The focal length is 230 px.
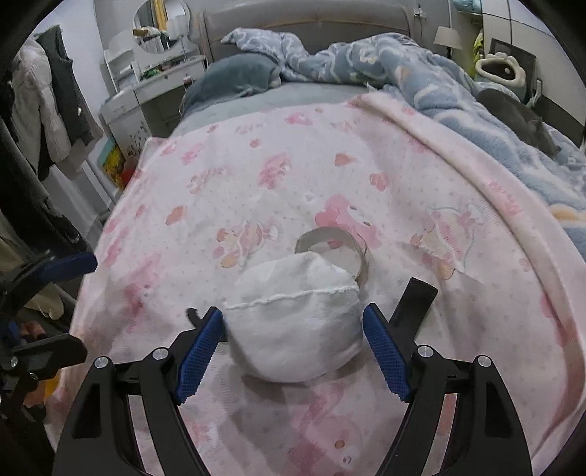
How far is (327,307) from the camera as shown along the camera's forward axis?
10.0 centimetres

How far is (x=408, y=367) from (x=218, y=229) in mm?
189

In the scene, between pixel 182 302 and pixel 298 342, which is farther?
pixel 182 302

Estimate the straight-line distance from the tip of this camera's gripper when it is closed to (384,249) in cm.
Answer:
8.0

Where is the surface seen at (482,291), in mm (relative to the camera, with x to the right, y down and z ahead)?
(116, 27, 99)

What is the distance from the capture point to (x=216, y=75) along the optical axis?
635mm

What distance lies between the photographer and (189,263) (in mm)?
184

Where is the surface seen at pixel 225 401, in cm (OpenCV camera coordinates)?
(-4.0, 9.3, 10.8)

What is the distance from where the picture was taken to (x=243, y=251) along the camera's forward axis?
18.3 cm

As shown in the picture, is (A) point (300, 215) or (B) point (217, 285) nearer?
(B) point (217, 285)

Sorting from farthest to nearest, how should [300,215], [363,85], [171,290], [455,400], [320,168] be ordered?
[363,85]
[320,168]
[300,215]
[171,290]
[455,400]

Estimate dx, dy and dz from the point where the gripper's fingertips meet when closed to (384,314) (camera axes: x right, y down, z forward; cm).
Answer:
(5.7, 0.6, 0.0)

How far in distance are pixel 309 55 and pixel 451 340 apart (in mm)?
966

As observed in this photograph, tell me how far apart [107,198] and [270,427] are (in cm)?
150.9

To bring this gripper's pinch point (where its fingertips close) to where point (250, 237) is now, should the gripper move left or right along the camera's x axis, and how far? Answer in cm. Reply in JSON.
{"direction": "left", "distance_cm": 3.7}

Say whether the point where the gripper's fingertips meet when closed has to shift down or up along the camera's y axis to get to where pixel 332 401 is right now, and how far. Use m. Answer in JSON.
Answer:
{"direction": "down", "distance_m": 0.049}

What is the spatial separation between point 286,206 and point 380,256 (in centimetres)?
10.0

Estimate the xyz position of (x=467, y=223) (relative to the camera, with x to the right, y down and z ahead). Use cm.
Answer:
(11.9, -1.6, 11.8)

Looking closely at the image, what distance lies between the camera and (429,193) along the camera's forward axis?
0.15m

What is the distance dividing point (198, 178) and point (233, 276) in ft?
0.59

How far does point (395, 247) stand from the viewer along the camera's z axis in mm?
158

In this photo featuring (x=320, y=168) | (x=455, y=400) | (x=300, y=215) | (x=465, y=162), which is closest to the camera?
(x=455, y=400)

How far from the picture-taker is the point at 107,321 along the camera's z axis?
0.15 m

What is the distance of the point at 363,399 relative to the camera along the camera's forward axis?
0.327ft

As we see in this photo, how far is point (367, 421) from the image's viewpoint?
0.09 metres

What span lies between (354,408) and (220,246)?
161 mm

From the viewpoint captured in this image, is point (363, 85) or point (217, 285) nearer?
point (217, 285)
